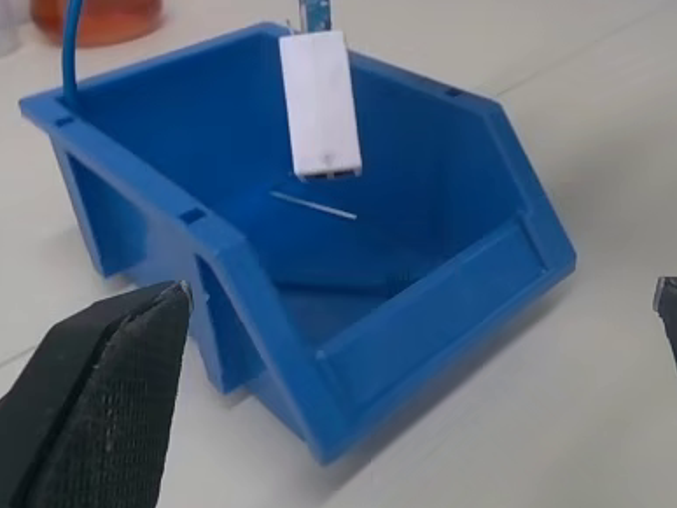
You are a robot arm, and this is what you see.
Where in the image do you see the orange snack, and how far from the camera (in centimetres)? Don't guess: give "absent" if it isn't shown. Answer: absent
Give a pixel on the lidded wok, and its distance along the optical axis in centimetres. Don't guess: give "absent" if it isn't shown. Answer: absent
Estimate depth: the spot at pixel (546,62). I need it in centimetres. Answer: 46.1
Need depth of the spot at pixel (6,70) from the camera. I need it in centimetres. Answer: 50.7
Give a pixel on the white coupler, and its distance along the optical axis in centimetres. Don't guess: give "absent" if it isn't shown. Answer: (317,107), 17.4 cm
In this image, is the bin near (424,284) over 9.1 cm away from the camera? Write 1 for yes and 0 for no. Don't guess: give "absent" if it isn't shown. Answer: 1
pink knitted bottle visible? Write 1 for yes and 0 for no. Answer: 0
